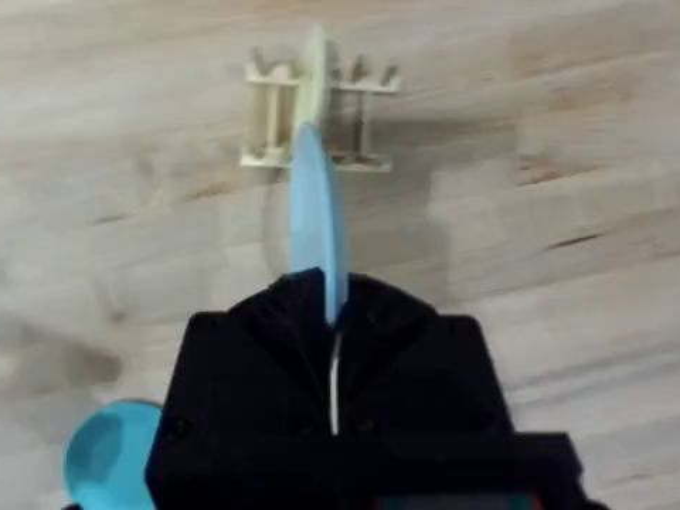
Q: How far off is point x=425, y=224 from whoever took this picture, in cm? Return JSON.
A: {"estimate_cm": 45.5}
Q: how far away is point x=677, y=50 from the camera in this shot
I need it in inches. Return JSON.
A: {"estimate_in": 18.0}
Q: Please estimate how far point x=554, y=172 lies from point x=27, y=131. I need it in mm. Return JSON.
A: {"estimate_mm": 454}
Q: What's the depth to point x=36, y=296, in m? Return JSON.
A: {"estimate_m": 0.441}
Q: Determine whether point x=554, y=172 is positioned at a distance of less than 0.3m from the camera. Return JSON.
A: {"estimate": false}
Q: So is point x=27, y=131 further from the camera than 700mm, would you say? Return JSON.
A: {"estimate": false}
